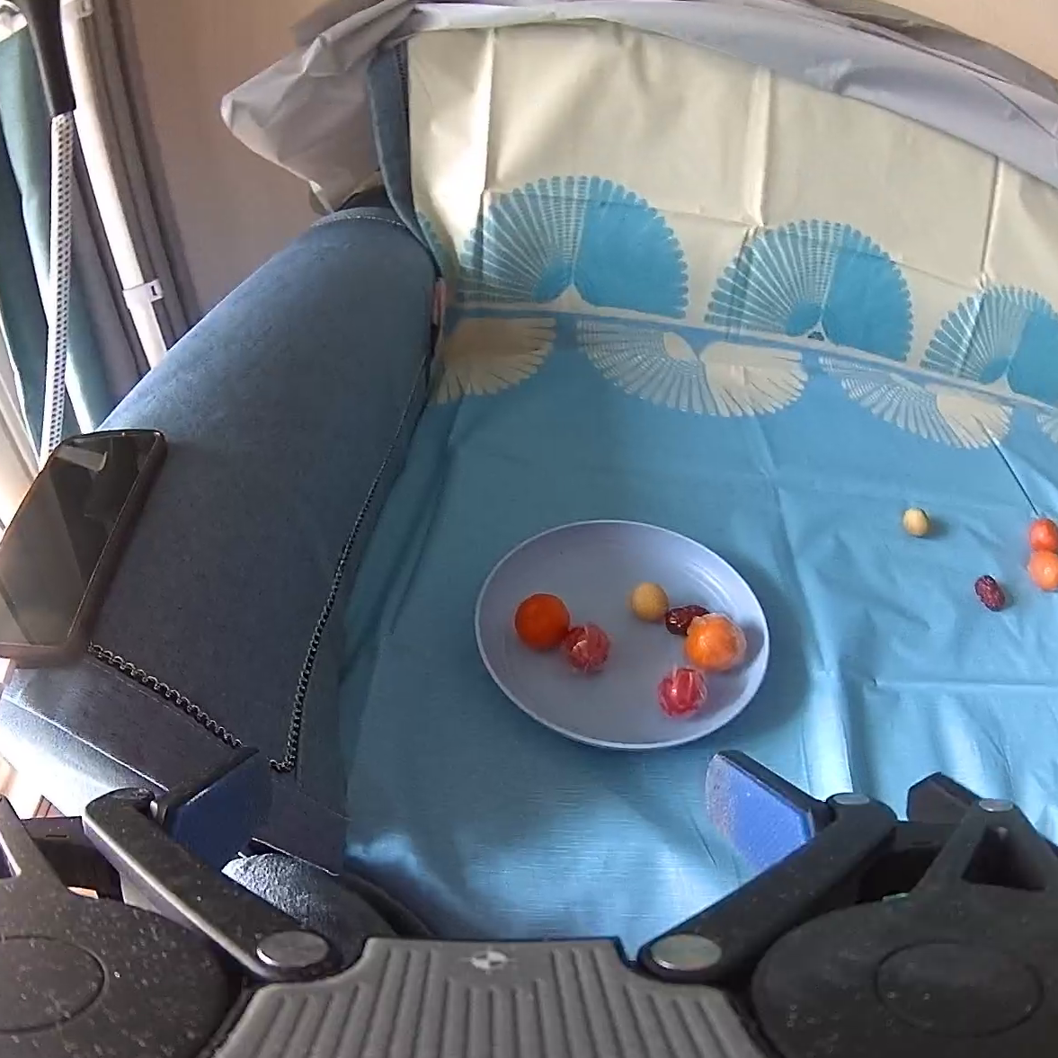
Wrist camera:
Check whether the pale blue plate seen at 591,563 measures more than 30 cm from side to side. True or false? false
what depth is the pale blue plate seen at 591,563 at 48.6 cm
